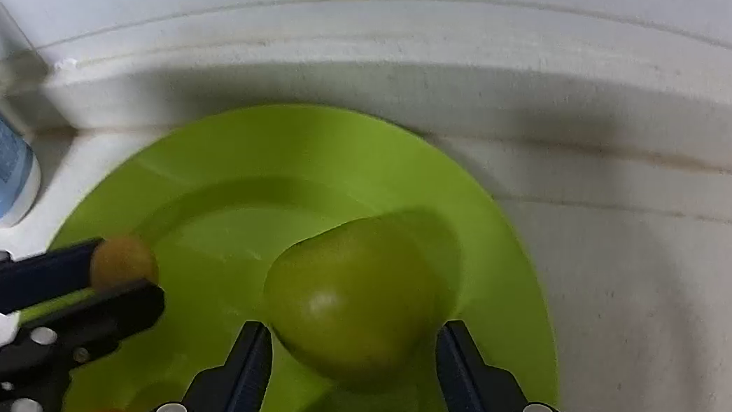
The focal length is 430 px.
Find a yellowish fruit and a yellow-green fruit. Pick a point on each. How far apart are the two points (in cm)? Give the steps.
Yellowish fruit: at (123, 259), depth ~ 13.3 cm
Yellow-green fruit: at (353, 297), depth ~ 11.4 cm
Gap across the image ~ 7.9 cm
Depth gap = 13.3 - 11.4 = 1.9 cm
Total distance = sqrt(gap across the image**2 + depth gap**2) = sqrt(7.9**2 + 1.9**2) = 8.1 cm
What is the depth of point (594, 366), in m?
0.132
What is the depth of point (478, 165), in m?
0.180
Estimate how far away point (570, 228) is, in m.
0.160
